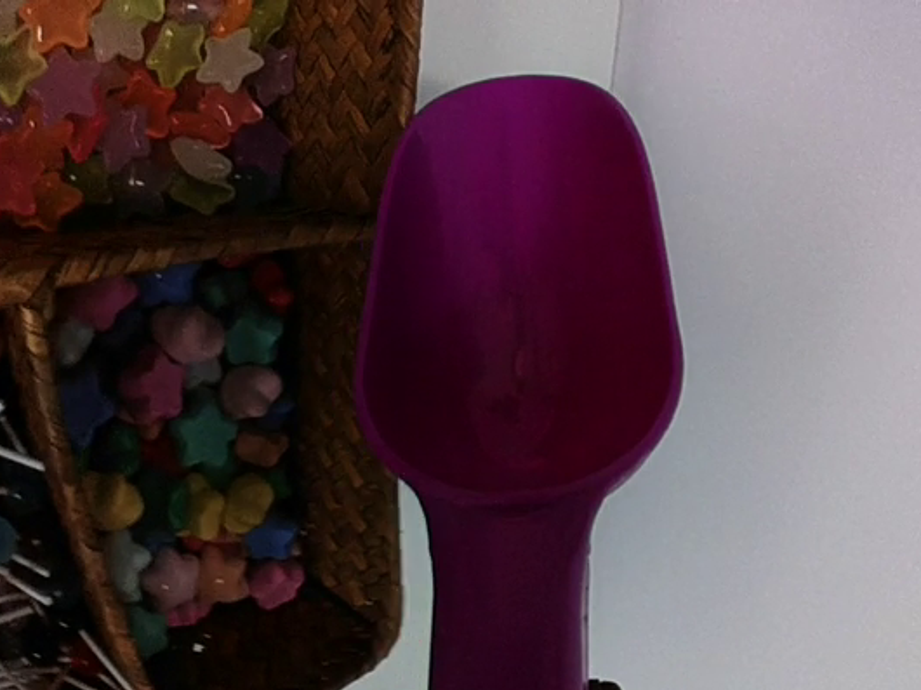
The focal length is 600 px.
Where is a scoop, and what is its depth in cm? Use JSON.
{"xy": [511, 348], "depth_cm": 12.3}
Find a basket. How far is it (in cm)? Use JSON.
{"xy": [355, 122], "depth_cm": 15.1}
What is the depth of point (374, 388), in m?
0.103
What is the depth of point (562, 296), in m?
0.123
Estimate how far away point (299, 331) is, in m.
0.194
